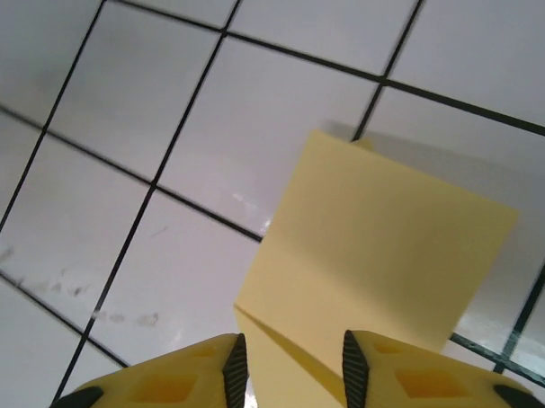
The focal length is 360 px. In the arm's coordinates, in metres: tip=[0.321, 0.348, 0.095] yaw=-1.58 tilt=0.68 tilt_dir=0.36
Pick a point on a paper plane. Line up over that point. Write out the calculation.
Paper plane: at (378, 243)
Spot straight below the gripper: (339, 319)
Error right in the image ~ 0.019 m
Error up in the image ~ 0.034 m
Image right, in the arm's axes = (cos(yaw), sin(yaw)) = (cos(-1.58), sin(-1.58)) = (-0.009, -1.000)
Image up, in the arm's axes = (-sin(yaw), cos(yaw)) = (1.000, -0.009)
Move = error right * image right + error up * image up = 0.019 * (-0.009, -1.000) + 0.034 * (1.000, -0.009) = (0.034, -0.019) m
New position = tip + move = (0.321, 0.348) + (0.034, -0.019) = (0.355, 0.329) m
Length of the move = sqrt(0.034**2 + (-0.019)**2) = 0.039 m
Lined up before the move (within 0.02 m)? 0.039 >= 0.02, so no
